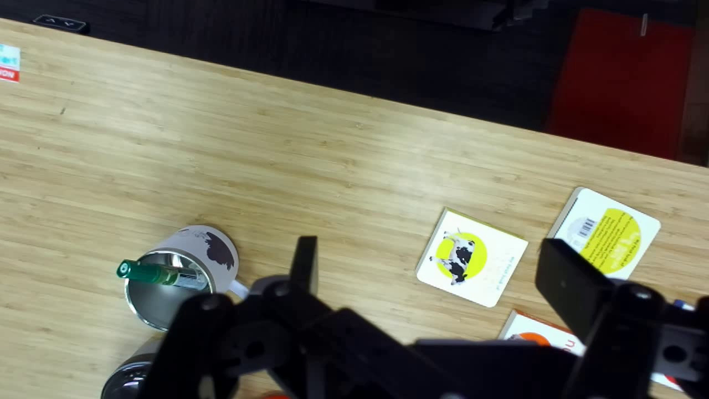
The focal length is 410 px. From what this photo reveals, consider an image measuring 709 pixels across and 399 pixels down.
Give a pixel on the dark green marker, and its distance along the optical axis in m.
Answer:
(145,272), 0.381 m

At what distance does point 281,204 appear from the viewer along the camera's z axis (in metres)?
0.464

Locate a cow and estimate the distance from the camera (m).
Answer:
(471, 257), 0.460 m

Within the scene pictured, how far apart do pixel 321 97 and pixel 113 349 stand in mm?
409

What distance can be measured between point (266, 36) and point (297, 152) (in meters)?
0.845

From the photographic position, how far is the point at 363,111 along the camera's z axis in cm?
43.8

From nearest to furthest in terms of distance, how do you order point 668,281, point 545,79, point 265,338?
point 265,338, point 668,281, point 545,79

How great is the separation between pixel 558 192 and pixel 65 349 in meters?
0.628

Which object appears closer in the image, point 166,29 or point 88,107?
point 88,107

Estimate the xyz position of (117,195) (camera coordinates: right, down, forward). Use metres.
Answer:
(-0.273, -0.007, 0.468)

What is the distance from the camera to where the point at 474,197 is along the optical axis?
0.454 metres

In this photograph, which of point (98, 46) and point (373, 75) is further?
point (373, 75)

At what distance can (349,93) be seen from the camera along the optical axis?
1.425 ft

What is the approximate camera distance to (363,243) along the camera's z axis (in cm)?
47.2

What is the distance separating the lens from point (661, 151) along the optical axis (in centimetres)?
117.5

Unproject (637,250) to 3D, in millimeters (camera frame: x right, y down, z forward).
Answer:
(313, 54, 451)

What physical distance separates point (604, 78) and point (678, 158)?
31.7cm

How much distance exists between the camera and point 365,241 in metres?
0.471

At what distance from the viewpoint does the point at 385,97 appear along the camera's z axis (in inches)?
46.29
